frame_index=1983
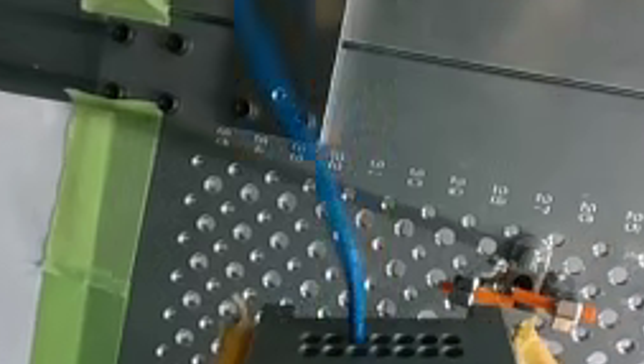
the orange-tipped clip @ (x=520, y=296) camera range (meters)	0.194
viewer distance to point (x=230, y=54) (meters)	0.388
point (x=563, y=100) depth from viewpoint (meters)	0.344
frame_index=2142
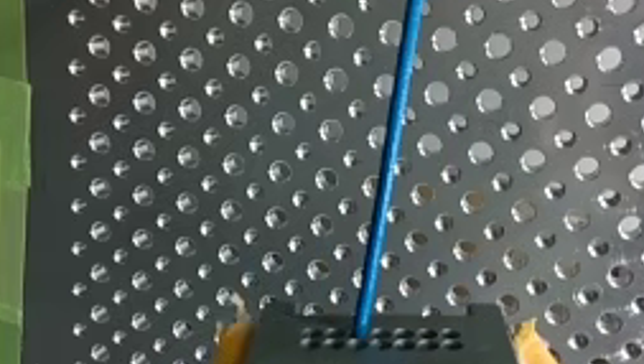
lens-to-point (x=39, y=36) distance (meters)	0.333
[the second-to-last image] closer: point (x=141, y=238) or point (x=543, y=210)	point (x=543, y=210)
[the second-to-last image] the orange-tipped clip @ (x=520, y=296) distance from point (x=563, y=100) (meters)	0.174
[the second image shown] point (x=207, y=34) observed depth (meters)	0.313
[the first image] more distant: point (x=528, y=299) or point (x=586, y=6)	point (x=586, y=6)
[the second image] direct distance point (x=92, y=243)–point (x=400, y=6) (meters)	0.172
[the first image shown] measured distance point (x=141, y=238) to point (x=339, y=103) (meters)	0.125
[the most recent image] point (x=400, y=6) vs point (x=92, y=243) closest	point (x=400, y=6)
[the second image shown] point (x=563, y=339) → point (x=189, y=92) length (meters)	0.182
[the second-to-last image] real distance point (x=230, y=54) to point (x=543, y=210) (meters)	0.170
